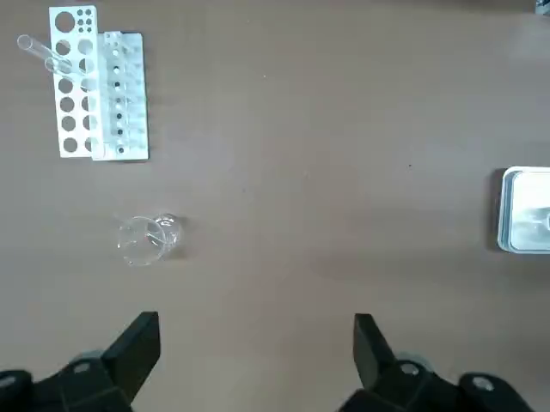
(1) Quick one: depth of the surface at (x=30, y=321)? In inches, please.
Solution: The camera sees the surface at (x=30, y=321) at a depth of 25.1 in.
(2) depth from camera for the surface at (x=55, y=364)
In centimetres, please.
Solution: The estimated depth of the surface at (x=55, y=364) from the camera is 64.2 cm.
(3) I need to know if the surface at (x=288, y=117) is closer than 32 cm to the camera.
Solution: No
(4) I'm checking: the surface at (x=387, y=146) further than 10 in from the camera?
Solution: Yes
